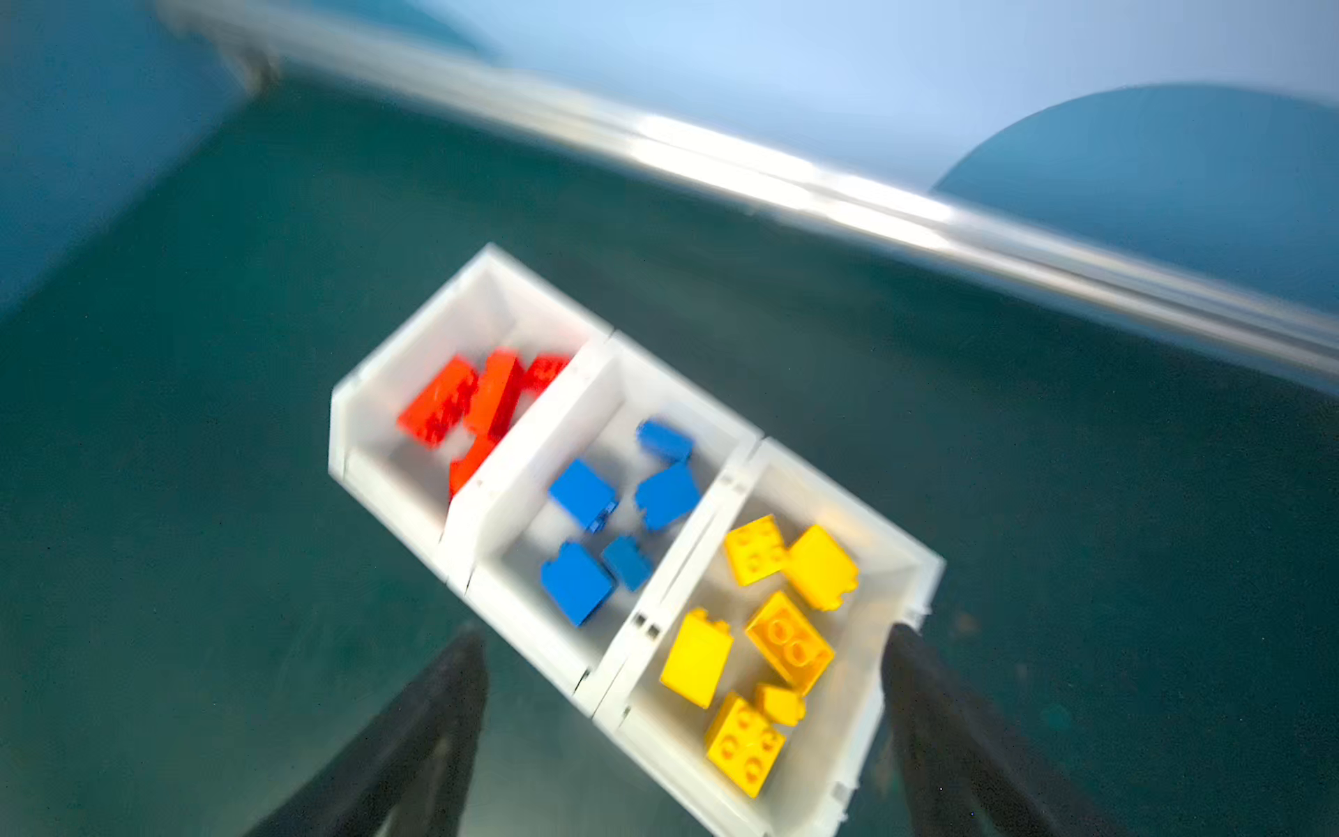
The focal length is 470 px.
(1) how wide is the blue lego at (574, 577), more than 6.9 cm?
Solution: No
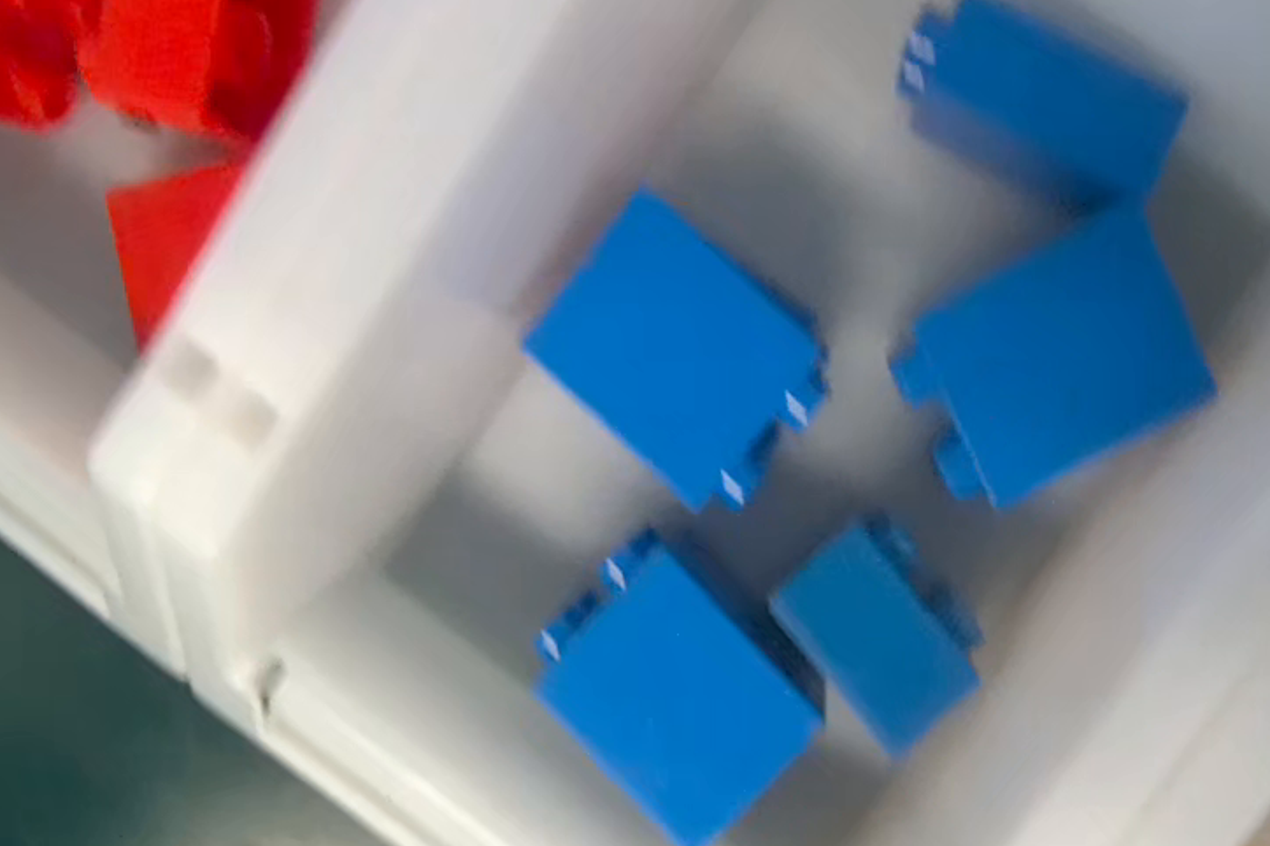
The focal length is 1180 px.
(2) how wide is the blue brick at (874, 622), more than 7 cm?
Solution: No
